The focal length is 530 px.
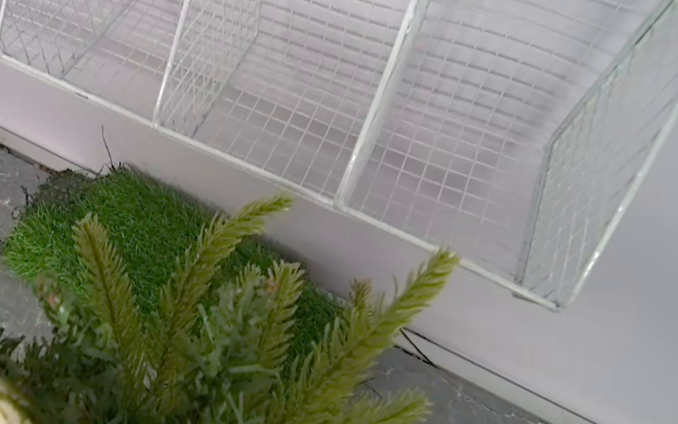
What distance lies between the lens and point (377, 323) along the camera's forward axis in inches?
7.39

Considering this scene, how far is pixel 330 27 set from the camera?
402 millimetres

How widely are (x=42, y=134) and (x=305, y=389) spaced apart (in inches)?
22.71

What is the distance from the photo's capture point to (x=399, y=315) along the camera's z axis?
0.615 ft

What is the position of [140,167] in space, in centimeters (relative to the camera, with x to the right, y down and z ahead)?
(-22.6, -4.9, 58.0)

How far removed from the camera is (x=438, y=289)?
188 millimetres

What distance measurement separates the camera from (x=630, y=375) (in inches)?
21.19

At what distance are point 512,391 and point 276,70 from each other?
1.246 feet

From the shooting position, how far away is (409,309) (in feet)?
0.616

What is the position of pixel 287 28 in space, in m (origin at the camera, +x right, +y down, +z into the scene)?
(-0.042, -0.127, 0.413)

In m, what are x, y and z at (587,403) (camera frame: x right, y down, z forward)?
(0.220, 0.171, 0.585)

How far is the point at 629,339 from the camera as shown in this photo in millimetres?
512

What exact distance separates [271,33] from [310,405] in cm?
30.1

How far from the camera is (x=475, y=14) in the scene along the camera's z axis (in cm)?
37.2

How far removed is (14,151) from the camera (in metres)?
0.619
